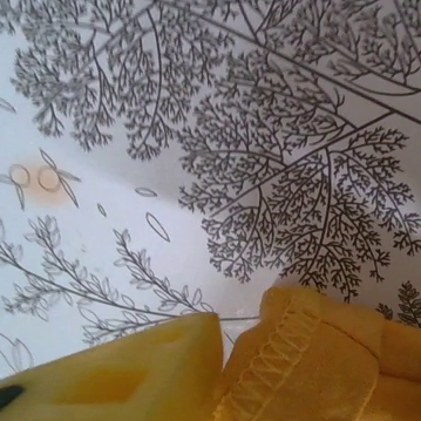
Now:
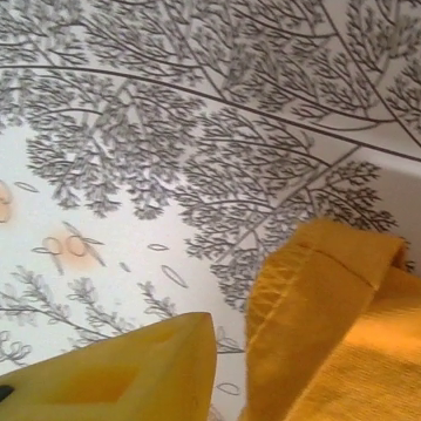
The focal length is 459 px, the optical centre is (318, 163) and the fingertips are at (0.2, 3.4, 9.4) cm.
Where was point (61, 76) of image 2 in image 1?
out of view
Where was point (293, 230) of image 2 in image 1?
[302, 191]
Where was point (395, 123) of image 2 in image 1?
out of view
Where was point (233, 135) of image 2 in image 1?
[259, 81]
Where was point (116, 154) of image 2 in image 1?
[120, 82]
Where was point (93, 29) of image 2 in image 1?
out of view
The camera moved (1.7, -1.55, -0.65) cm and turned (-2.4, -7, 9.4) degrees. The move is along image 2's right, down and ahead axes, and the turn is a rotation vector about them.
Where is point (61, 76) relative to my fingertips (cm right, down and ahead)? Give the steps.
Match in image 1: out of view, so can't triangulate
Depth by eye ≈ 12.3 cm
Right of the camera = (x - centre x) * depth / focal length = (61 - 318) * 12.3 / 459 = -6.9 cm
Down from the camera = (y - centre y) * depth / focal length = (76 - 163) * 12.3 / 459 = -2.3 cm
From the fingertips = (right, down, depth) - fingertips = (-6.9, -2.3, 12.3) - (0.2, 3.4, 9.4) = (-7.1, -5.7, 2.9) cm
Between the fingers? no
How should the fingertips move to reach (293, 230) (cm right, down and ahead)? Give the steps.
Match in image 1: (302, 191)
Lens distortion: small
Without the rotation = (302, 191) rotated by (2.4, 7, -9.4) degrees = (361, 170)
Disparity in x = 361 - 293 = 68 px
Pixels from centre = 361 - 318 = 43 px
Depth = (focal length * move right - pixels from centre * move ahead) / disparity = (459 * 1.7 - 43 * (-0.65)) / 68 = (780.3 - (-27.95)) / 68 = 808.25 / 68 = 11.9 cm
Right of the camera = (x - centre x) * depth / focal length = (293 - 318) * 11.9 / 459 = -0.6 cm
Down from the camera = (y - centre y) * depth / focal length = (230 - 163) * 11.9 / 459 = 1.7 cm
From the fingertips = (right, down, depth) - fingertips = (-0.6, 1.7, 11.9) - (0.2, 3.4, 9.4) = (-0.8, -1.7, 2.5) cm
Between the fingers? no
